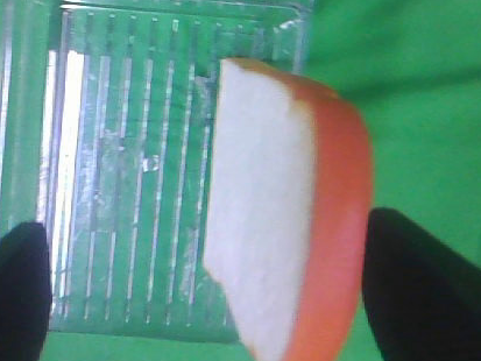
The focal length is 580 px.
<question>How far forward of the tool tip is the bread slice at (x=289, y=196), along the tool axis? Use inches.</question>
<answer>Roughly 2.3 inches</answer>
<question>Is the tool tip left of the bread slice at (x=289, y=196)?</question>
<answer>Yes</answer>
